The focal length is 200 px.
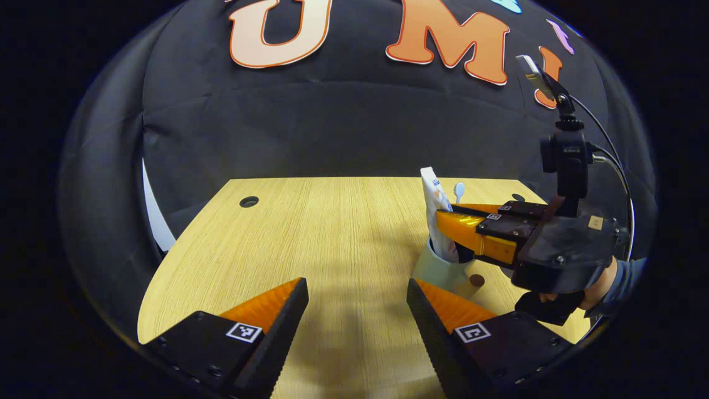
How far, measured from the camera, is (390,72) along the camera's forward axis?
39.6cm

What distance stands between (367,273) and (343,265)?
4.3 cm

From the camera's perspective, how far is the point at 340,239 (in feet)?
1.259

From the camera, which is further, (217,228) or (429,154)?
(429,154)

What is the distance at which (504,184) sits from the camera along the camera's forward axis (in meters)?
0.606

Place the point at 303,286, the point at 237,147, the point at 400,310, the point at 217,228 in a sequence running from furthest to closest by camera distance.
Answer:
the point at 237,147
the point at 217,228
the point at 400,310
the point at 303,286

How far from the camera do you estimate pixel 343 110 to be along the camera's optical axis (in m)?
0.461

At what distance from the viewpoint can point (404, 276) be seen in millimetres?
304

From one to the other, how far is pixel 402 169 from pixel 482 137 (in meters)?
0.295

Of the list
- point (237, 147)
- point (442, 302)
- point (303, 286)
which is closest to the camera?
point (442, 302)

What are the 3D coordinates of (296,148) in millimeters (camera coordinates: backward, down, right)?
(-524, -160, -162)

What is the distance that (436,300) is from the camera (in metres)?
0.110

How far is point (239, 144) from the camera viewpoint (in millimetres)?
494

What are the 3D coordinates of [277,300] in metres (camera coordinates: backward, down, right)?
(-0.110, 0.076, -0.051)

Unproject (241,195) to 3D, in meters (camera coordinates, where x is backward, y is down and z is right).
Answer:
(-0.501, -0.012, -0.320)

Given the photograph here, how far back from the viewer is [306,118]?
0.469 meters

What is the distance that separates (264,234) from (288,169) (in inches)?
10.33

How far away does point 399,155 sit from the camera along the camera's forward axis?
1.824 feet

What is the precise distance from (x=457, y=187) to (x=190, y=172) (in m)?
0.769

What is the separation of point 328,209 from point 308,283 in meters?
0.216

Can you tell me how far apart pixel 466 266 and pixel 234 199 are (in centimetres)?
55.1

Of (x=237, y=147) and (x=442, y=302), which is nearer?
(x=442, y=302)

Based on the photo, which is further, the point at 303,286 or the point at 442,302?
the point at 303,286
